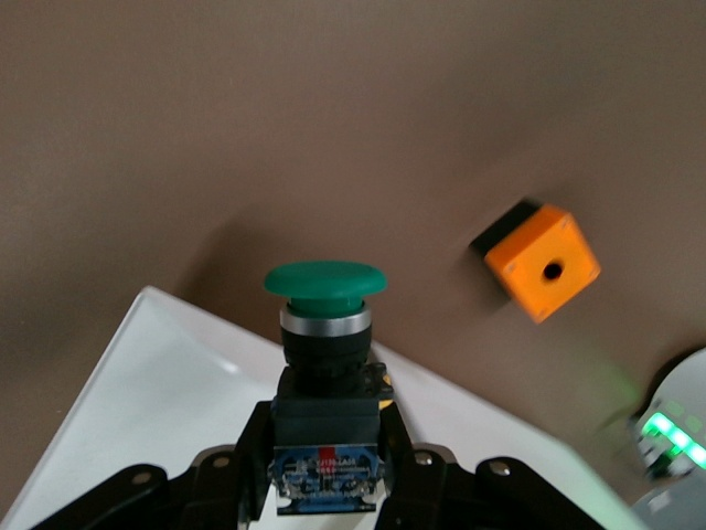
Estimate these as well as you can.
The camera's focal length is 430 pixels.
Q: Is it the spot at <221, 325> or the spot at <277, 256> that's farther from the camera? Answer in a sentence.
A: When the spot at <221, 325> and the spot at <277, 256> are compared by camera distance, the farther is the spot at <277, 256>.
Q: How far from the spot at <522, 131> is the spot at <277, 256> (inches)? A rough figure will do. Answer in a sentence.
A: The 3D distance between the spot at <277, 256> and the spot at <522, 131> comes to 10 inches.
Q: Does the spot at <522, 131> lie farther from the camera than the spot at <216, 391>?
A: Yes
